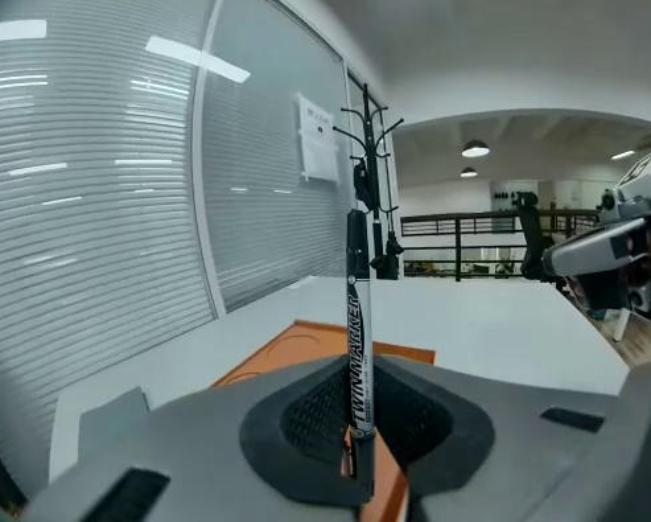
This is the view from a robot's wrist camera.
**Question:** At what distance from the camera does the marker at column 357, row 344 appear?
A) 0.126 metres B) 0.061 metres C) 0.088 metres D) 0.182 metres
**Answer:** C) 0.088 metres

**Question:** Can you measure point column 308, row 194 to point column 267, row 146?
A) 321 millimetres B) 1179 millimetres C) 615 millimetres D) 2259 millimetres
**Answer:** A) 321 millimetres

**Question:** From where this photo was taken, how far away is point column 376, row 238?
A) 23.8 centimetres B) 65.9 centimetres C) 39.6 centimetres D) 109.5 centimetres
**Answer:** D) 109.5 centimetres

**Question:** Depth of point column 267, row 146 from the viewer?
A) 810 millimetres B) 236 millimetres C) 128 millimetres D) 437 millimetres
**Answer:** A) 810 millimetres

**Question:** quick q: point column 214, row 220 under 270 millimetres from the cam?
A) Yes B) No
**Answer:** B) No

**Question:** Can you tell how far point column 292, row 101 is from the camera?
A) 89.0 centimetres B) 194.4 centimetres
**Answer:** A) 89.0 centimetres

